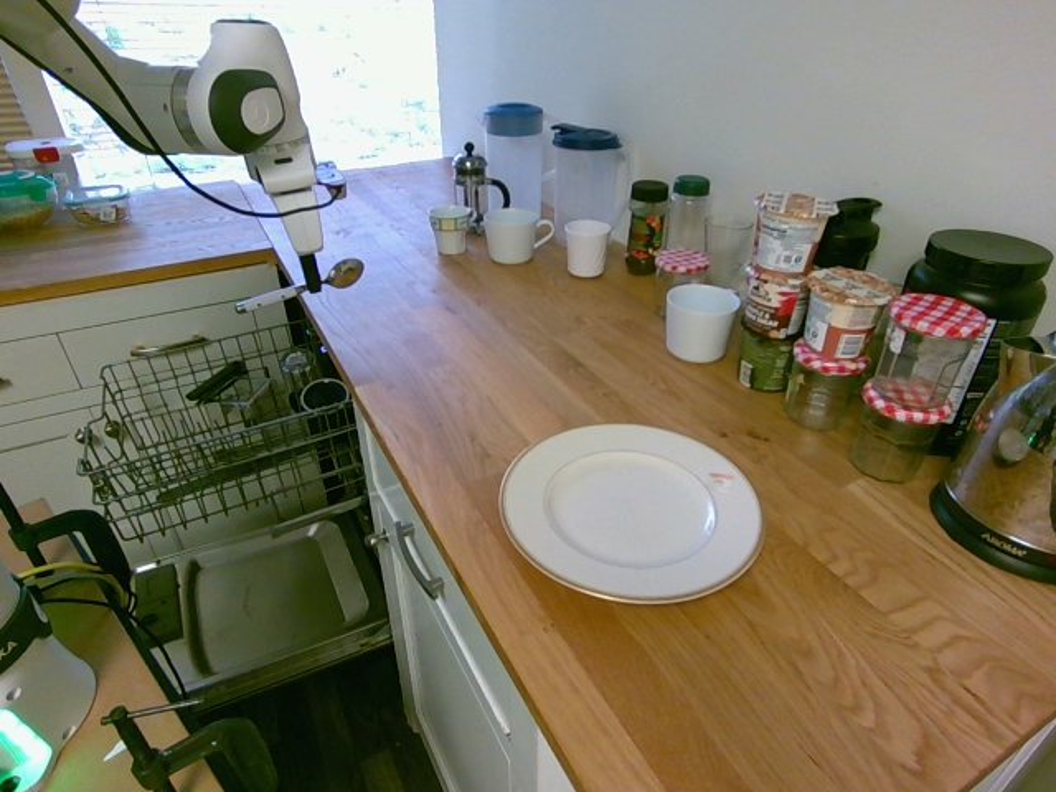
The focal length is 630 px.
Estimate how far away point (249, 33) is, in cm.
70.4
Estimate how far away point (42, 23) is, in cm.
50.4
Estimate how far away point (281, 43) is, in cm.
73.9
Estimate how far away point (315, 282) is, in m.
0.926
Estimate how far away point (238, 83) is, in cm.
67.2
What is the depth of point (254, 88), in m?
0.686
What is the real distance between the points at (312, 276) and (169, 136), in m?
0.262
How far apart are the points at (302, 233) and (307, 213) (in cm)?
2.5
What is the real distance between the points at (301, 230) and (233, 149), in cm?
12.0
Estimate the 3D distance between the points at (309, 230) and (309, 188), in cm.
5.0
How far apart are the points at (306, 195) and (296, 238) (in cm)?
5.4
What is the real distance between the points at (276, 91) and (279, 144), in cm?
7.2
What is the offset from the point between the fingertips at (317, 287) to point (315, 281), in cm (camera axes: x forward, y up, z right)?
-1.6, 0.7, 0.3
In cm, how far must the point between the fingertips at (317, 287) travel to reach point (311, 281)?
2.0
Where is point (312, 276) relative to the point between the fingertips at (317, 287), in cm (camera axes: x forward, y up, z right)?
-2.4, 1.3, 0.1
